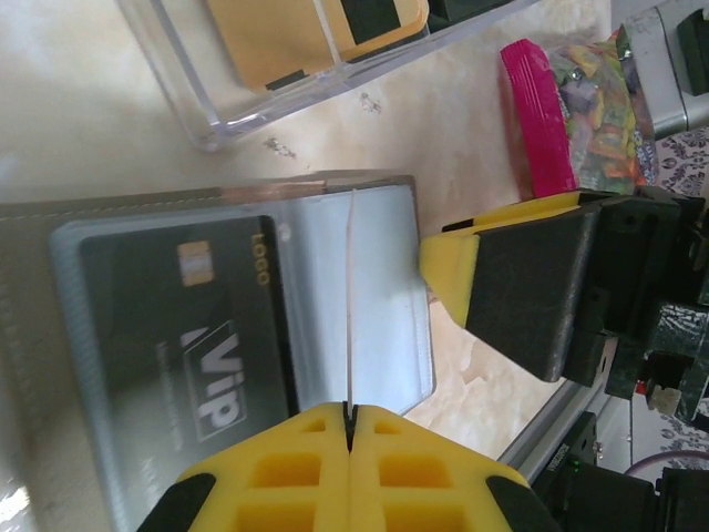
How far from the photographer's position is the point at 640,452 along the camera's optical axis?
1.996ft

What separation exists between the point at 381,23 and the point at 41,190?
0.301ft

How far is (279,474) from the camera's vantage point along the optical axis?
7.2cm

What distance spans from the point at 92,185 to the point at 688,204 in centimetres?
17.5

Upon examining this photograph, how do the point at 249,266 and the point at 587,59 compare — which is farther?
the point at 587,59

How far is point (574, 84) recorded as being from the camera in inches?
11.09

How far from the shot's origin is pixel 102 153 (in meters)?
0.107

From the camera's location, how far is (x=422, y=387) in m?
0.191

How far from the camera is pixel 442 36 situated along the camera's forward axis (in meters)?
0.127

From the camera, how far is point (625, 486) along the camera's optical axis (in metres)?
0.327

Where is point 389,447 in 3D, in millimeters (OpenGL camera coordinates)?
(7, -29, -72)

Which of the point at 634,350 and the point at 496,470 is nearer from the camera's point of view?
the point at 496,470

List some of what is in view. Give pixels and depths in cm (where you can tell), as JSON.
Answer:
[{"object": "thin pale credit card", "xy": [349, 310], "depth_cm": 15.2}, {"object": "dark card", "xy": [187, 333], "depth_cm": 11.4}, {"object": "clear tray", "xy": [209, 116]}]

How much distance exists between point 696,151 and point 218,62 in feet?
1.970

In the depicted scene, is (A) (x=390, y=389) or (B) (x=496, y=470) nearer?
(B) (x=496, y=470)

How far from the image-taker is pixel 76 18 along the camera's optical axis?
0.102 m

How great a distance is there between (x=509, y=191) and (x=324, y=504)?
266mm

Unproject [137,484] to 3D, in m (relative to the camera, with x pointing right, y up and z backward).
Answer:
(-0.051, -0.053, -0.106)
